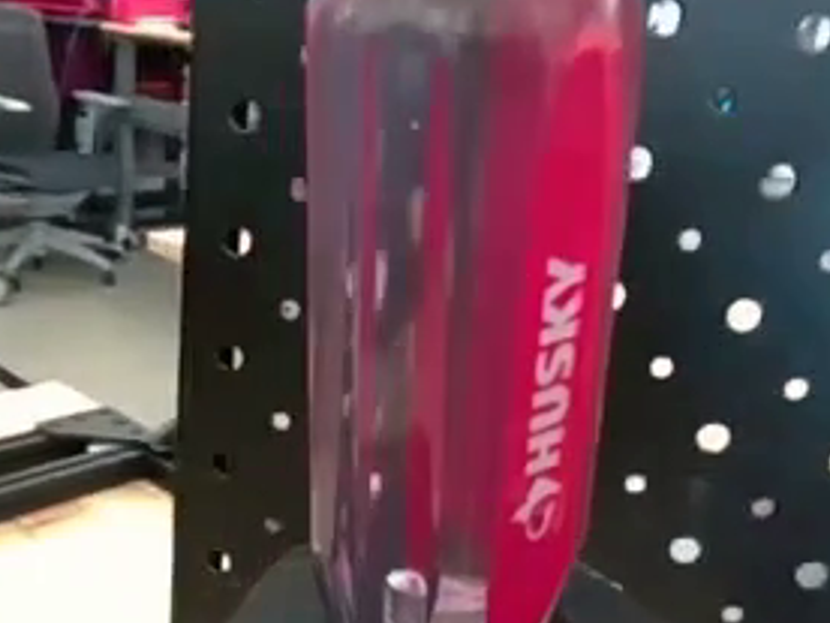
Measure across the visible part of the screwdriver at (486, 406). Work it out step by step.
Real size ≈ 2.3 cm
Opposite edges: (314, 406), (599, 406)
Size in pixels = 599 − 314 = 285 px
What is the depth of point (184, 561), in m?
0.238
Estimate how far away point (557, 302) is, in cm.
7.1
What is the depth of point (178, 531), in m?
0.235
